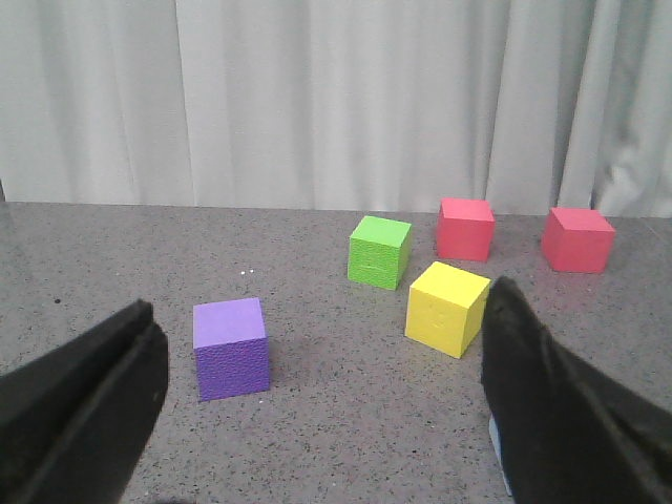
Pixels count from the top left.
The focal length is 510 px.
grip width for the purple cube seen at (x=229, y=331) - 59 mm
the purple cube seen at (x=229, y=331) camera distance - 442 mm
